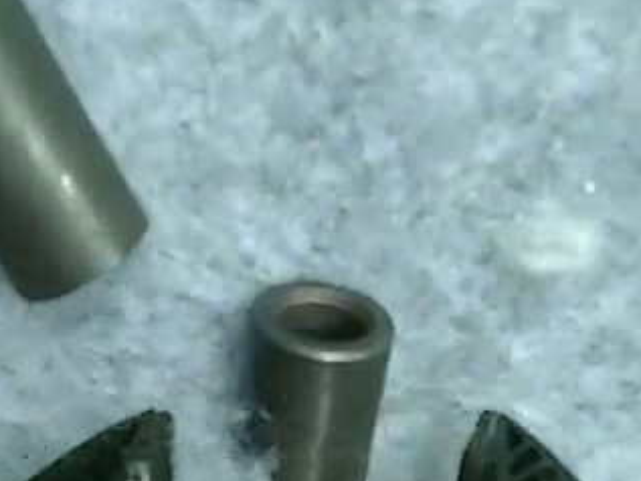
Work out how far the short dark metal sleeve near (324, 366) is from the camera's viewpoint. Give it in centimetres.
10 centimetres
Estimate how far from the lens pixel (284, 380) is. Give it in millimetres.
107 millimetres
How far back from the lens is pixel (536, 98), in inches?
4 inches
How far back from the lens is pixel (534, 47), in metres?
0.11 metres
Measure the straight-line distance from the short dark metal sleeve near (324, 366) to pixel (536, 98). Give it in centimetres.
4 centimetres
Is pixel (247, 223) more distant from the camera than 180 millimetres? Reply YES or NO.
NO
